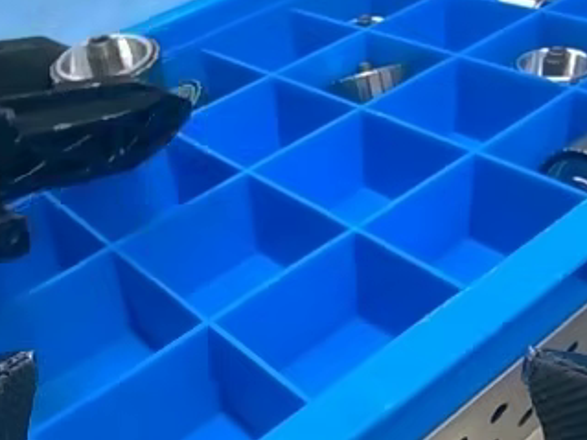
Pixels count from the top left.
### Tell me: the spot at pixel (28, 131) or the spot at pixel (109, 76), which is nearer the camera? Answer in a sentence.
The nearer to the camera, of the spot at pixel (28, 131) and the spot at pixel (109, 76), is the spot at pixel (28, 131).

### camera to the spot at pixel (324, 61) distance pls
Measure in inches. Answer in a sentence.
From the viewpoint of this photo, the spot at pixel (324, 61) is 13 inches away.

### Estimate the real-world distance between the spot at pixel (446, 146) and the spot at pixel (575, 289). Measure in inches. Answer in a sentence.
The 3D distance between the spot at pixel (446, 146) and the spot at pixel (575, 289) comes to 3 inches.

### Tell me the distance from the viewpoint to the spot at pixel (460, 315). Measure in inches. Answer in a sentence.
From the lens, the spot at pixel (460, 315) is about 7 inches away.

